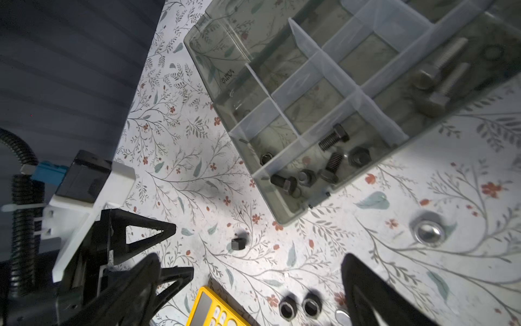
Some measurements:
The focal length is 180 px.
With y measured upward from the image's bottom edge, which of the yellow calculator or the black screw located at (x=337, y=136) comes first when sorting by y ascending? Answer: the yellow calculator
Which direction, right or left, in the image should the yellow calculator be carried to place it onto the black screw located at (x=337, y=136)? Answer: right
If the black screw located at (x=337, y=136) and the yellow calculator are sorted by x with reverse=False, which ends up last, the black screw located at (x=337, y=136) or the yellow calculator? Answer: the black screw
